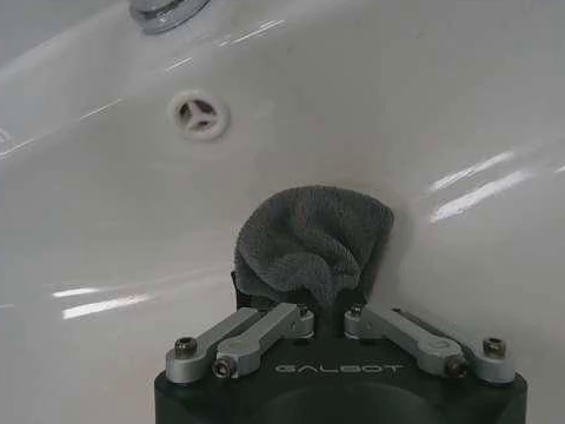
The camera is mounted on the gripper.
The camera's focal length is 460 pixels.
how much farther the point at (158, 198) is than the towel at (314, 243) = 6.1 cm.
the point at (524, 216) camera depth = 21.0 cm.
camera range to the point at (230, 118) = 22.4 cm.
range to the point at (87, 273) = 30.2 cm.
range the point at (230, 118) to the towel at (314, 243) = 7.5 cm.
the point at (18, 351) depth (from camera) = 31.0 cm.
